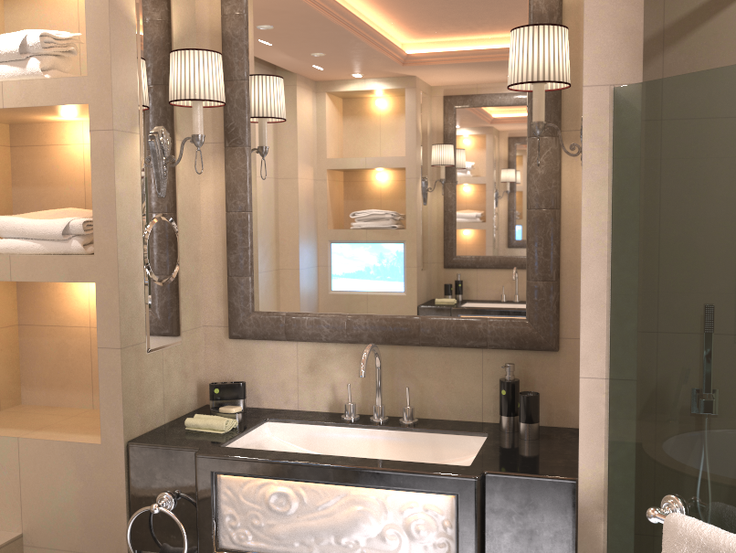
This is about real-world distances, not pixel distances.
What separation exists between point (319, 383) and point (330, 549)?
2.18ft

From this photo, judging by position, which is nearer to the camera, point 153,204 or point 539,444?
point 539,444

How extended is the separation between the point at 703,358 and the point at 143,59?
275 cm

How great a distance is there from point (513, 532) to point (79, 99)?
1726 millimetres

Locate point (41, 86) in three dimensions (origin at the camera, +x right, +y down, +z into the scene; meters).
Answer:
(-0.97, -0.56, 2.42)

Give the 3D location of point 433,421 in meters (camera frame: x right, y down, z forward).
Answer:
(0.21, 0.47, 2.62)

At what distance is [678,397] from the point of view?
369 centimetres

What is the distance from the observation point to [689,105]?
4.03 meters

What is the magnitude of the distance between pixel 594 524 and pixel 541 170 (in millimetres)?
1096

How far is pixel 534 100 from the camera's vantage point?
7.28 ft

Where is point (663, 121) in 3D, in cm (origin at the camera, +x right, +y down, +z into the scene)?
(149, -78, 404)

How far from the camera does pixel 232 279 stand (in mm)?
2797

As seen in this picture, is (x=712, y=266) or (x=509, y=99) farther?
(x=712, y=266)

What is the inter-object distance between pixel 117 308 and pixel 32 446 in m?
0.54

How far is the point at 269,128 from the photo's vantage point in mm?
2733

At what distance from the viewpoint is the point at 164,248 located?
8.62 ft

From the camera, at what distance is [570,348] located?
2.51m

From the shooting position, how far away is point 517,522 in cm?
210

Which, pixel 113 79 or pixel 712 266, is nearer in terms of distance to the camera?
pixel 113 79

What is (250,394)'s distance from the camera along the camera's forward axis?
2853 mm

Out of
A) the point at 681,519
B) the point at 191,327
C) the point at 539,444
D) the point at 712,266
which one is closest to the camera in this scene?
the point at 681,519

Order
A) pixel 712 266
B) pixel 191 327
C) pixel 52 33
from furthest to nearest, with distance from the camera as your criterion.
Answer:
1. pixel 712 266
2. pixel 191 327
3. pixel 52 33

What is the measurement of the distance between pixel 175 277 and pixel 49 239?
405 mm
